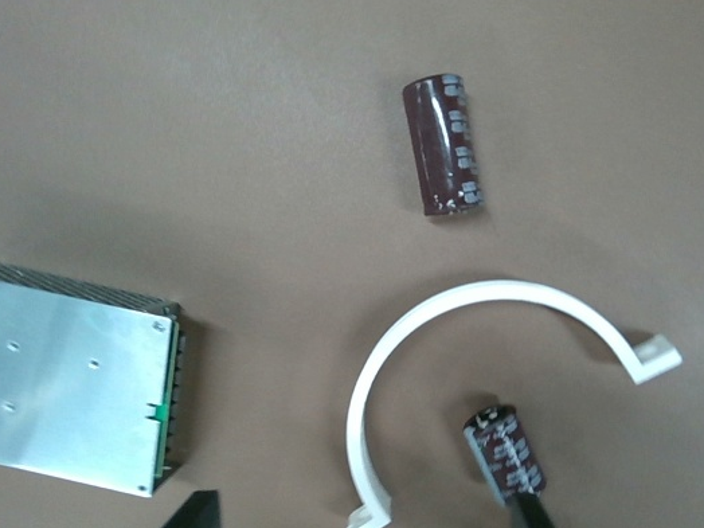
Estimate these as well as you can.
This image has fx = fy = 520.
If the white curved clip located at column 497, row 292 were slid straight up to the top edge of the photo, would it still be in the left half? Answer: no
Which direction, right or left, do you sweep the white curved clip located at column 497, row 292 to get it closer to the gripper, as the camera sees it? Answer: left
